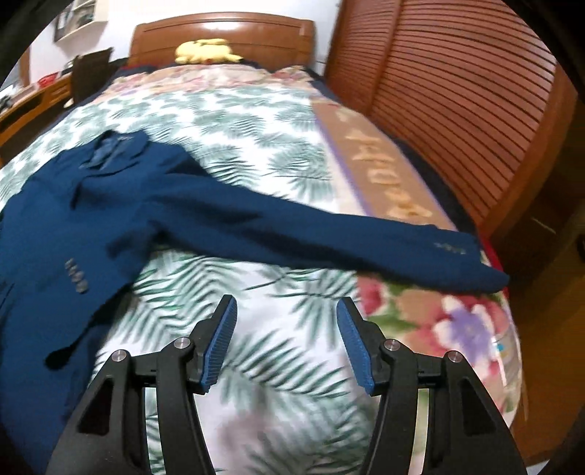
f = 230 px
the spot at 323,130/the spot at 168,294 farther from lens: The spot at 323,130
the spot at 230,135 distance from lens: 0.417 metres
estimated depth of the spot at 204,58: 1.041 metres
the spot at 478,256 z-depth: 0.220 metres
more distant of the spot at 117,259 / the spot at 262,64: The spot at 262,64
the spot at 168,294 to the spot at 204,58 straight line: 1.589 metres
